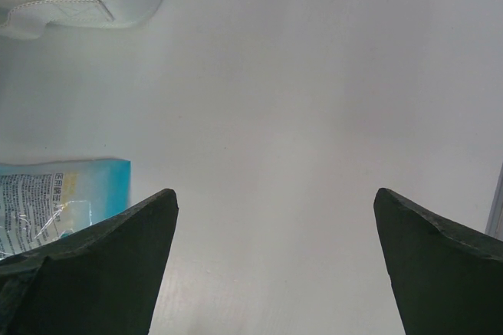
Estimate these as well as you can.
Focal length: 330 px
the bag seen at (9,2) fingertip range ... 22.6 centimetres
